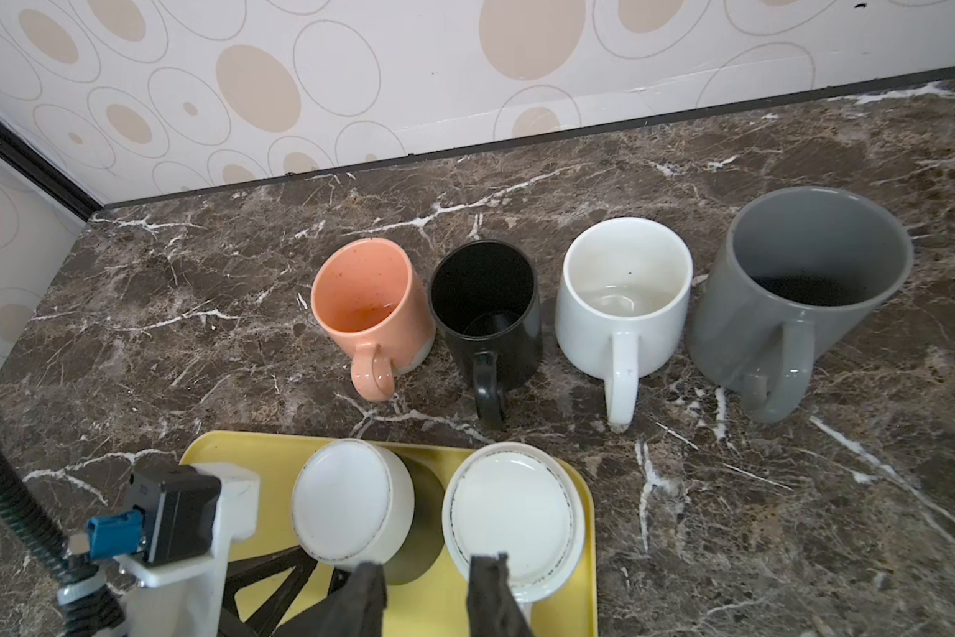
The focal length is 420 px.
Adding atmospheric haze in post, where far objects fade toward gray, which of the upside-down cream mug located at (507, 516) or the white mug located at (627, 289) would fade more toward gray?

the white mug

To get the grey mug located at (798, 283) closer to the gripper, should someone slide it left or right in the camera image?

left

If a vertical line through the gripper splits the frame and I delete the piece lacking the white mug located at (627, 289), is it the right or left piece that gets deleted?

left

Suppose you tipped the photo onto its side so its top edge faced right. Which of the upside-down cream mug located at (507, 516) or the black mug located at (485, 297) would sit nearer the left edge?

the upside-down cream mug

Would the grey mug located at (798, 283) survive a crop that discards the left half of the image?

yes

Leaving out the nearer of the upside-down cream mug located at (507, 516) and the white mug located at (627, 289) to the camera, is the white mug located at (627, 289) the one left?

yes

